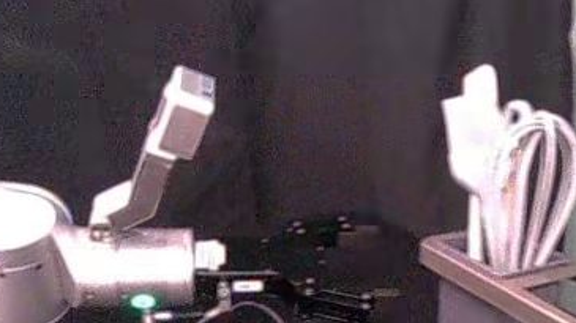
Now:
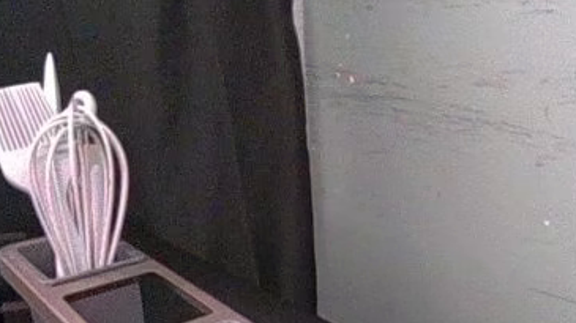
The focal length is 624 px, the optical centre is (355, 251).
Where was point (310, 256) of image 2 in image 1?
hidden
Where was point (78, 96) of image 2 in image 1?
[513, 106]
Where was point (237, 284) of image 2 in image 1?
hidden
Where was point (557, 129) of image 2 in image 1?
out of view
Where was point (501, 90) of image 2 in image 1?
out of view
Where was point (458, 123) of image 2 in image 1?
out of view
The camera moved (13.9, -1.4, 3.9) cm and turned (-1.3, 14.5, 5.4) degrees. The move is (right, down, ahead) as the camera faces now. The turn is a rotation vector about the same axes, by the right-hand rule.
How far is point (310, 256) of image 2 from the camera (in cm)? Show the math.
In image 1: hidden, so can't triangulate
Estimated depth: about 102.1 cm
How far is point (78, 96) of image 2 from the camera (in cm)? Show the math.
In image 1: (513, 106)
Lens distortion: small
Corrected for the turn = (513, 106) rotated by (1.3, -14.5, -5.4) degrees = (338, 89)
Shift in x = 338 - 78 = 260 px
Pixels from centre = 338 - 355 = -17 px
Depth = (focal length * move right - pixels from centre * move ahead) / shift = (624 * 13.9 - (-17) * 3.9) / 260 = (8673.6 - (-66.3)) / 260 = 8739.9 / 260 = 33.6 cm
